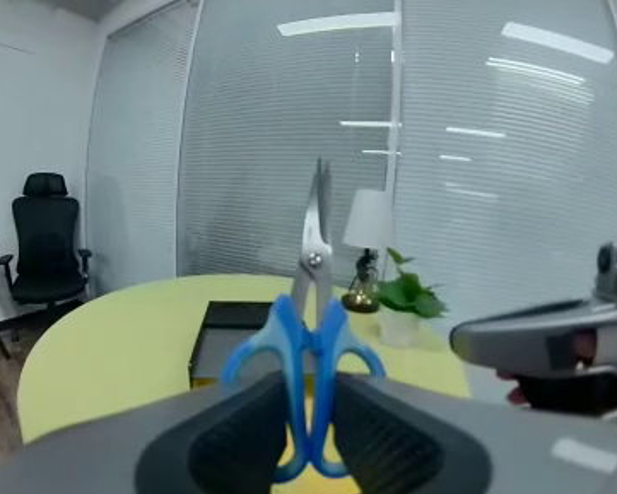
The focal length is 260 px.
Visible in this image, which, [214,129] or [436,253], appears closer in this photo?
[436,253]

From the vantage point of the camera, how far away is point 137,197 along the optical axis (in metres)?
1.423

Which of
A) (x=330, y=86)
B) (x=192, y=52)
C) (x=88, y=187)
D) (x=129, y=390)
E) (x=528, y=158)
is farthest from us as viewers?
(x=88, y=187)

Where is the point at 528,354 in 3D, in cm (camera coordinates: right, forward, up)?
(12.2, 11.2, -6.0)

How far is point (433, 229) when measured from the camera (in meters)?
0.953

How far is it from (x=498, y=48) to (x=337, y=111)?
74.4cm

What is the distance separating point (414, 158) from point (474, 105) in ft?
1.082

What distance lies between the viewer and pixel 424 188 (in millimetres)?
943

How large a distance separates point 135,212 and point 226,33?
47.03 inches

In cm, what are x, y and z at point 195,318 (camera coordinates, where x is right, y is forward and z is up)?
(-29.5, 62.9, -19.0)

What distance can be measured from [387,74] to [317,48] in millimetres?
346

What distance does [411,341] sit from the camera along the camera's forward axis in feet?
1.905

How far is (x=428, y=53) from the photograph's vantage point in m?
0.856

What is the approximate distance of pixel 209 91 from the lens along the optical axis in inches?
46.58

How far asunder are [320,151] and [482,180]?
0.662 meters

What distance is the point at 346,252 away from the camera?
107.1 centimetres

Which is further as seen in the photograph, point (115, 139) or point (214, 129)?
point (115, 139)

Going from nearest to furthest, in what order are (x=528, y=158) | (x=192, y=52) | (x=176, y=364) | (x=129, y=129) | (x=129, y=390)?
1. (x=129, y=390)
2. (x=176, y=364)
3. (x=528, y=158)
4. (x=192, y=52)
5. (x=129, y=129)

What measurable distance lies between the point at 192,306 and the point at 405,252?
80.0cm

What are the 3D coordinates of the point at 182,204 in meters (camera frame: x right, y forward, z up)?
(-0.694, 1.314, 0.236)

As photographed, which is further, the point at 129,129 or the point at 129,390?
the point at 129,129

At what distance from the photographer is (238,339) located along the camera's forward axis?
0.447m

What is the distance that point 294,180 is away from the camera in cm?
110.3
